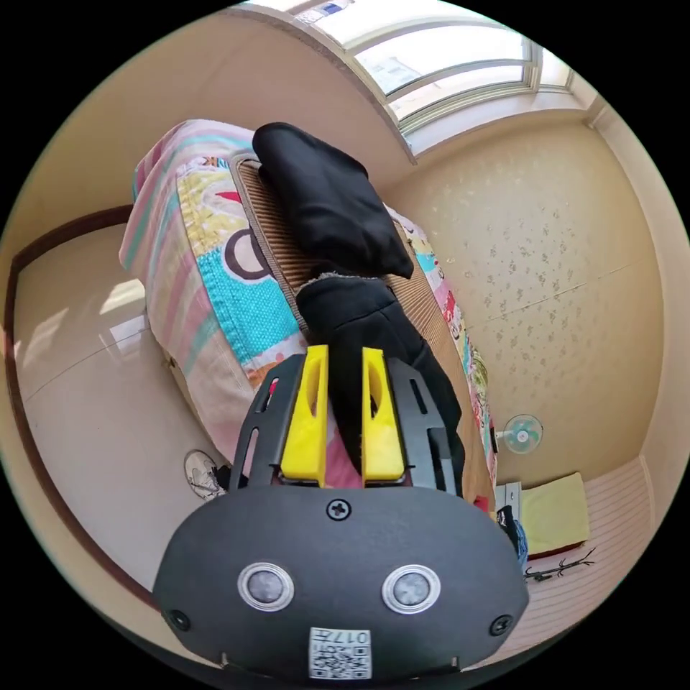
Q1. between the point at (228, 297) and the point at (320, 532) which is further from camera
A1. The point at (228, 297).

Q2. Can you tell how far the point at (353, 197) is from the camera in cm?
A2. Around 30.3 cm.

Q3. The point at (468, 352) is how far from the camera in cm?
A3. Around 137.1 cm.

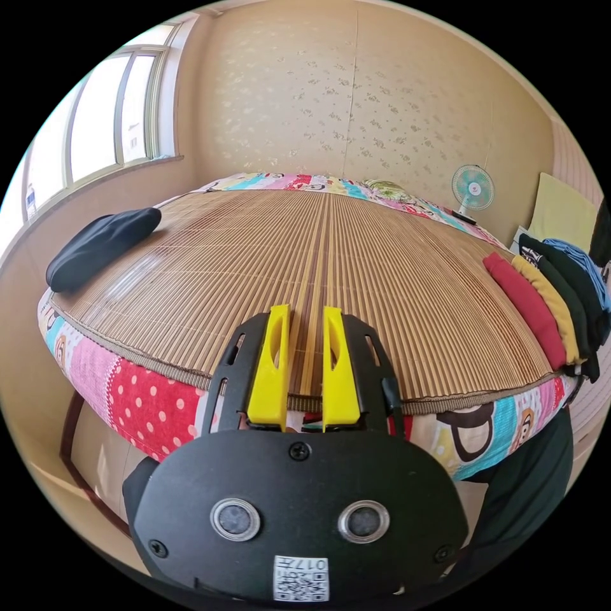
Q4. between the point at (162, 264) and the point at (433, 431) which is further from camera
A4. The point at (162, 264).

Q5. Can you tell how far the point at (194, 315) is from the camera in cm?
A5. Around 16.4 cm.

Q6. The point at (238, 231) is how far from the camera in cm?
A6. Around 33.3 cm.

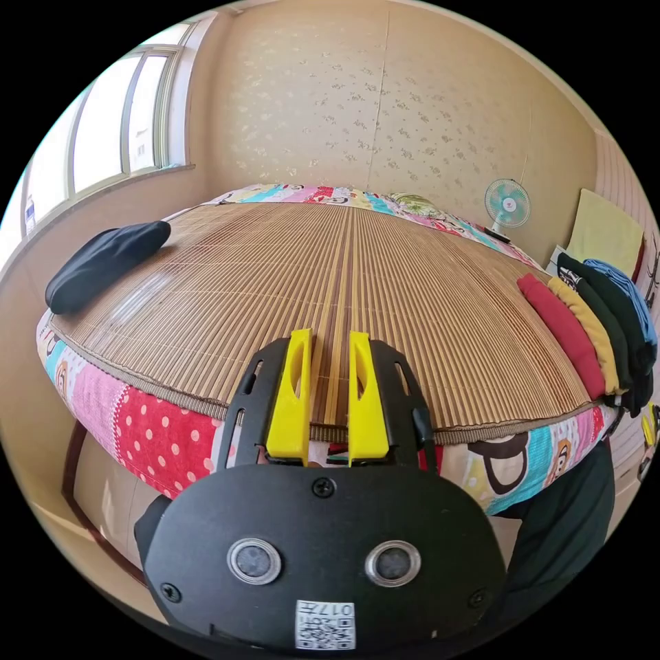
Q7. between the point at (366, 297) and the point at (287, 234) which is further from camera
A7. The point at (287, 234).

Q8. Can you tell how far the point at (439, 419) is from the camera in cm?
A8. Around 12.9 cm.

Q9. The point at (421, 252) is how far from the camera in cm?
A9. Around 41.4 cm.

